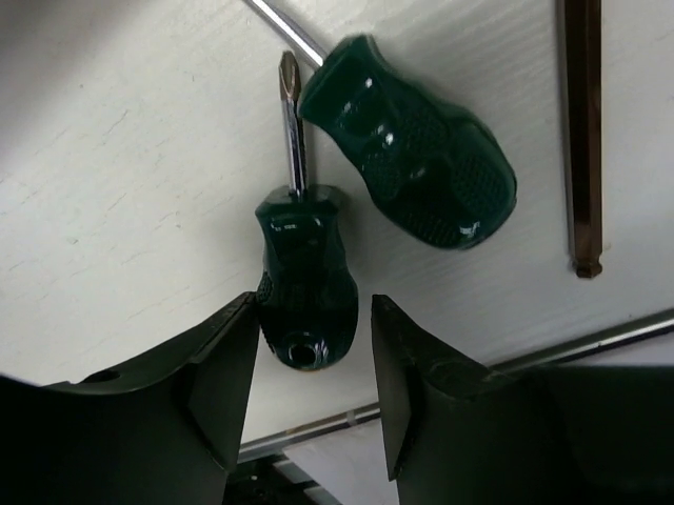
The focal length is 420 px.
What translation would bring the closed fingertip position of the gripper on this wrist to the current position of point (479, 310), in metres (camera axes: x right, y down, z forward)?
(0.062, 0.004, 0.007)

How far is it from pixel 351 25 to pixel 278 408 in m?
0.166

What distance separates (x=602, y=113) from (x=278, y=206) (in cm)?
9.5

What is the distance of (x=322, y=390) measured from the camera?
0.190m

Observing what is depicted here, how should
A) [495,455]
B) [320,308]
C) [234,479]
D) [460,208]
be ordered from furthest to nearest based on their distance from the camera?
[234,479] → [320,308] → [460,208] → [495,455]

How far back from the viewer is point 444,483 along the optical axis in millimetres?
64

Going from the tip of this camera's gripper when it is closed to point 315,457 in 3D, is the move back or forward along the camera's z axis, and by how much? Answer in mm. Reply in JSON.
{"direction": "forward", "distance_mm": 65}

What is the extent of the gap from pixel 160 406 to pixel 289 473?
7.86 inches

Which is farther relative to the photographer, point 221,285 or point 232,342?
point 221,285

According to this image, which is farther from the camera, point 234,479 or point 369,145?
point 234,479

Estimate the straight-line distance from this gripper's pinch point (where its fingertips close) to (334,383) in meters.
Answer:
0.056

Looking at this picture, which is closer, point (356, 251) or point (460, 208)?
point (460, 208)

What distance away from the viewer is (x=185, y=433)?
0.251 feet

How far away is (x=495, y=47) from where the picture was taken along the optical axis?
0.109 metres

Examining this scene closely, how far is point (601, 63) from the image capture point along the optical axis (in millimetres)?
108

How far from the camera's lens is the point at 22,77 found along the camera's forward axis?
0.126m

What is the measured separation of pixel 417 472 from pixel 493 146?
0.252 ft

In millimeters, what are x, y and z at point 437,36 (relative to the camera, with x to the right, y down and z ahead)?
(29, -59, 109)

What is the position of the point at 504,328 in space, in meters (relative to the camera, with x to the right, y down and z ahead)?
(0.068, 0.028, 0.160)

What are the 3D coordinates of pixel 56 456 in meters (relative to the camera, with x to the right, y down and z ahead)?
(-0.031, 0.023, 0.046)

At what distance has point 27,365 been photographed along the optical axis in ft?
0.669

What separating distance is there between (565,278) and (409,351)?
0.086m

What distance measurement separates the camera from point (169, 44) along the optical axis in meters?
0.117

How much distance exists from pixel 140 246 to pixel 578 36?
15.4 cm

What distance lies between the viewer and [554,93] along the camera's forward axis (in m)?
0.113

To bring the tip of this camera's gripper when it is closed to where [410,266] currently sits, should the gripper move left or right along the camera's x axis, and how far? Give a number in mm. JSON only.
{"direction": "right", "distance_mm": 35}

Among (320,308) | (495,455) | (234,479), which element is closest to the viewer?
(495,455)
